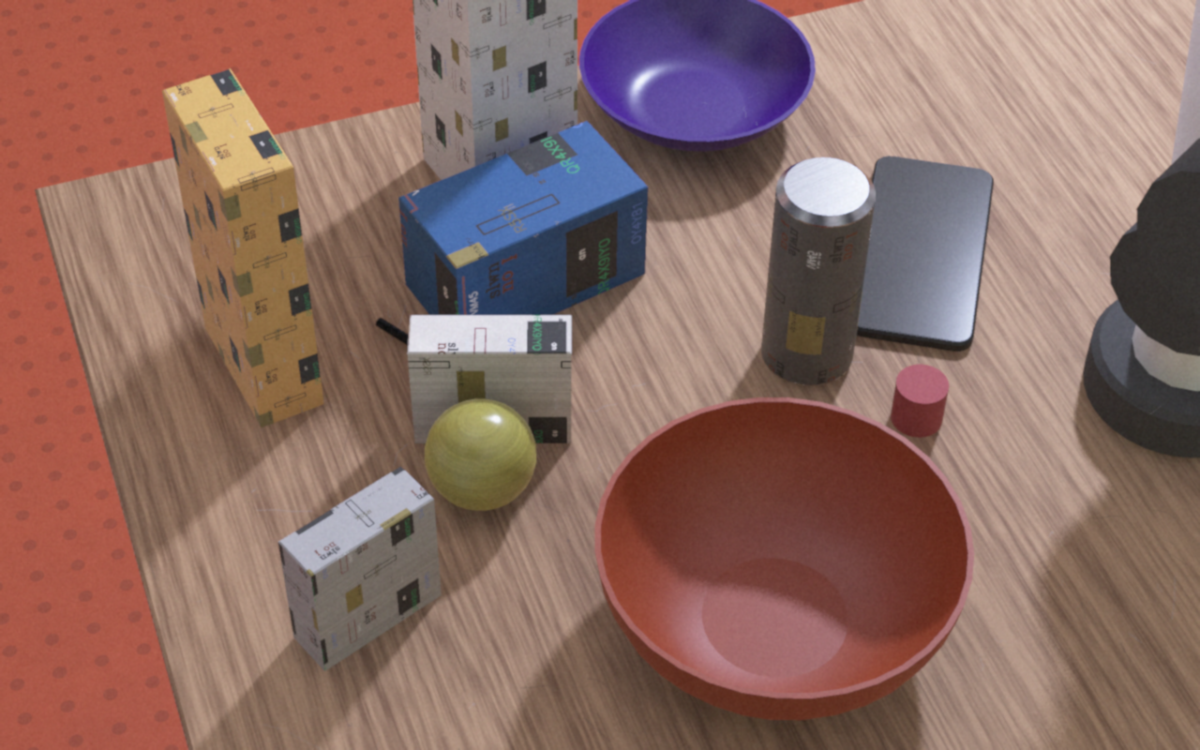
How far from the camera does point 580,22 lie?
2705 millimetres

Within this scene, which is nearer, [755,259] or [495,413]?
[495,413]

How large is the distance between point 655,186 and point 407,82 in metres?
1.317

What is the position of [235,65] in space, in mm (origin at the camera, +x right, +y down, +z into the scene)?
(-441, -375, 2644)

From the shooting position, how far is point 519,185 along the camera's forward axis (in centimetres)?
125.0

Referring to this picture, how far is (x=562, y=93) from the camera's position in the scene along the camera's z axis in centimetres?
129.5

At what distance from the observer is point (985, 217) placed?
4.358 feet

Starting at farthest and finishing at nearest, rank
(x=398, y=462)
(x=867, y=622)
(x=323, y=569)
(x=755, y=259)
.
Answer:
(x=755, y=259), (x=398, y=462), (x=867, y=622), (x=323, y=569)

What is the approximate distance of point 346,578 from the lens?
107.4 centimetres

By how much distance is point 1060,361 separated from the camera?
49.62 inches

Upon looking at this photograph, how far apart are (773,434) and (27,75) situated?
171.0cm

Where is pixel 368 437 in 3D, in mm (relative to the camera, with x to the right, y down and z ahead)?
(-129, 35, 1217)

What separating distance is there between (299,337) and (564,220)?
16.4cm

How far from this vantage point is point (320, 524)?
107.2cm

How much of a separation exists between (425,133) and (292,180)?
0.837 ft

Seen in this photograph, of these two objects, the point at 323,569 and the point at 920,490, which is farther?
the point at 920,490

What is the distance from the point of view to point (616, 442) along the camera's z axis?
1.216m
